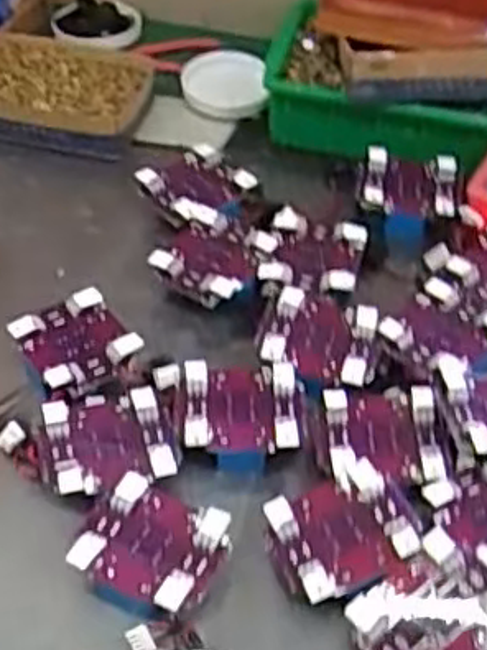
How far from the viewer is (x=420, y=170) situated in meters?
0.94

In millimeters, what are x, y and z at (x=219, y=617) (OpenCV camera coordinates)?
(-17, 200, 622)

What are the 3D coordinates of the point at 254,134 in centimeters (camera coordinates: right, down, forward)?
(1.2, -20.0, 104.3)

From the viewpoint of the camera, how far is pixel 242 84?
3.534ft

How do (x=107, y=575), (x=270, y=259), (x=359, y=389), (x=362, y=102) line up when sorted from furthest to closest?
(x=362, y=102)
(x=270, y=259)
(x=359, y=389)
(x=107, y=575)

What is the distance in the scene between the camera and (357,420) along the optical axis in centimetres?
72.0

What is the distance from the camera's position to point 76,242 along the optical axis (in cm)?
90.4

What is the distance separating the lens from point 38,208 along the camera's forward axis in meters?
0.94

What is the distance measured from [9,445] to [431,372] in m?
0.34

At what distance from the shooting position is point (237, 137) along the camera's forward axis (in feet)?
3.40

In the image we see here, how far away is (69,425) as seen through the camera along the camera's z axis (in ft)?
2.33

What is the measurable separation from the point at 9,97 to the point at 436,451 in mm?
594

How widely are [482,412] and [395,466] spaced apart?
0.289ft

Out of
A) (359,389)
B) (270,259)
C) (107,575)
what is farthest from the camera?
(270,259)

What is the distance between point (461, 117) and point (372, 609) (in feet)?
1.72

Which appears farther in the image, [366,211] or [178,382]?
[366,211]

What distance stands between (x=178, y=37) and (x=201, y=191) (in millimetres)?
321

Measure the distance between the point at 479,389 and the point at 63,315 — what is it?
347 millimetres

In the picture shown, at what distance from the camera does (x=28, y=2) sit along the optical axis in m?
1.16

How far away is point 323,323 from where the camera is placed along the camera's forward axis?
0.80m

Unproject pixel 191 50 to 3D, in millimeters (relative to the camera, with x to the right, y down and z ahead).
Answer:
(-58, -308, 1131)

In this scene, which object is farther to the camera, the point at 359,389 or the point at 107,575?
the point at 359,389

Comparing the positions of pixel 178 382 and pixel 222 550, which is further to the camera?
pixel 178 382
